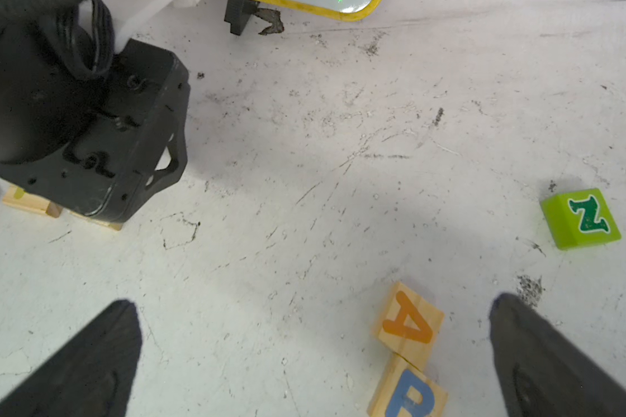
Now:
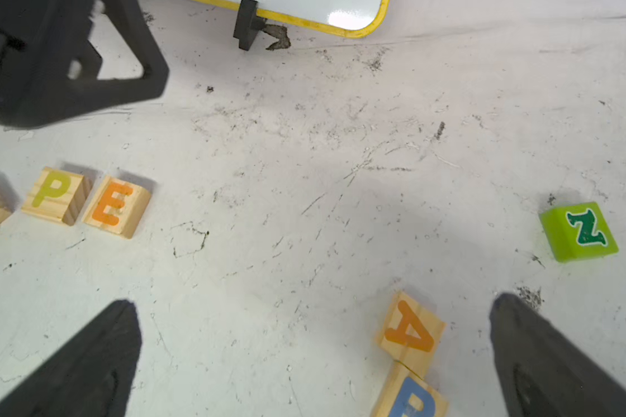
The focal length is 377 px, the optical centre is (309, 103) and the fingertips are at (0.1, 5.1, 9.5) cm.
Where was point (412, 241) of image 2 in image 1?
[410, 231]
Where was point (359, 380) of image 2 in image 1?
[356, 373]
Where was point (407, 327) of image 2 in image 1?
[405, 318]
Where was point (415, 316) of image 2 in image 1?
[413, 307]
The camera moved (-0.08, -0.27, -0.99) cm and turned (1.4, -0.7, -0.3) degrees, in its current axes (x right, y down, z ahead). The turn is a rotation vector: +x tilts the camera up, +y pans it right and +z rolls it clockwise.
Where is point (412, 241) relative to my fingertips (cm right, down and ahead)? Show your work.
In image 1: (410, 231)
Lens distortion: small
Corrected for the turn = (410, 231) rotated by (-1.4, 0.7, 0.3) degrees = (415, 242)
Disparity in x = 415 - 412 = 3 px, too small to triangulate
Estimated depth: about 24.8 cm
Right of the camera: about 6.8 cm
Down from the camera: about 8.5 cm
From the fingertips = (right, down, depth) - fingertips = (6.8, 8.5, 24.8) - (0.1, 5.1, 9.5) = (6.7, 3.4, 15.3) cm
Between the fingers? no
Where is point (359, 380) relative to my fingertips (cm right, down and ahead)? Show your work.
In image 1: (356, 373)
Lens distortion: small
Corrected for the turn = (356, 373) rotated by (-1.4, 0.7, 0.3) degrees = (360, 388)
Disparity in y = 388 - 380 = 8 px, too small to triangulate
Estimated depth: about 21.1 cm
Right of the camera: about 2.8 cm
Down from the camera: about 14.5 cm
From the fingertips = (right, down, depth) - fingertips = (2.8, 14.5, 21.1) - (0.1, 5.1, 9.5) = (2.7, 9.4, 11.6) cm
Between the fingers? no
